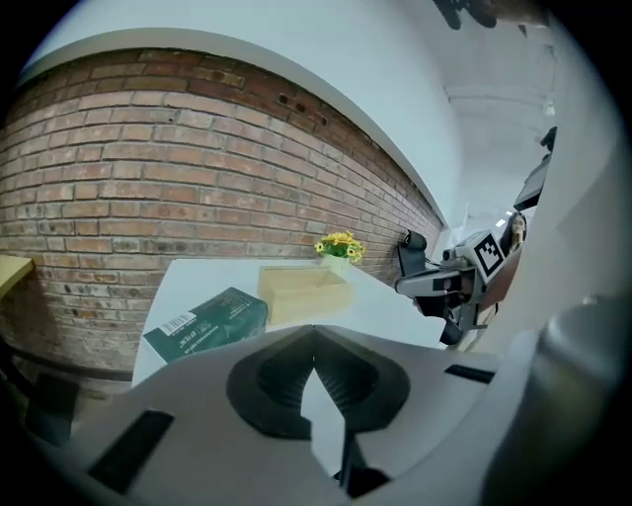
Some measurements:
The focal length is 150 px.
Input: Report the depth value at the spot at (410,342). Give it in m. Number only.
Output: 0.304
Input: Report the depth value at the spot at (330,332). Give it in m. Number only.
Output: 0.097
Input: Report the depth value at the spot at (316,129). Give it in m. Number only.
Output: 0.513
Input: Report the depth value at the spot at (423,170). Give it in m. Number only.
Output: 0.868
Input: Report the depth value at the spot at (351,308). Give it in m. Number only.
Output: 0.407
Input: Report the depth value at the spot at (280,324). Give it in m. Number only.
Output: 0.289
